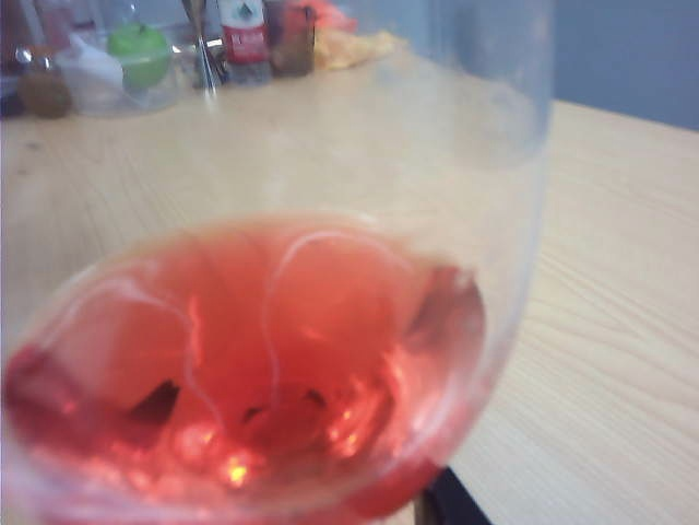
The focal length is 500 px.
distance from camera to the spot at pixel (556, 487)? ~20.3 centimeters
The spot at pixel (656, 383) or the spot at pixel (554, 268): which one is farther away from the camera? the spot at pixel (554, 268)
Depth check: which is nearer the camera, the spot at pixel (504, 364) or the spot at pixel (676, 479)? the spot at pixel (676, 479)
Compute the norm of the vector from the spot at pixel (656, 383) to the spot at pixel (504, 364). ~7.4 centimeters
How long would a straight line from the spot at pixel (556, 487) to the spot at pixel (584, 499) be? ~1.1 centimeters
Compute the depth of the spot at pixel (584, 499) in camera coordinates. ~19.8 centimeters
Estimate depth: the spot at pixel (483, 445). ~22.0 centimeters
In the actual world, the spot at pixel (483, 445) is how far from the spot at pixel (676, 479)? ~7.9 centimeters
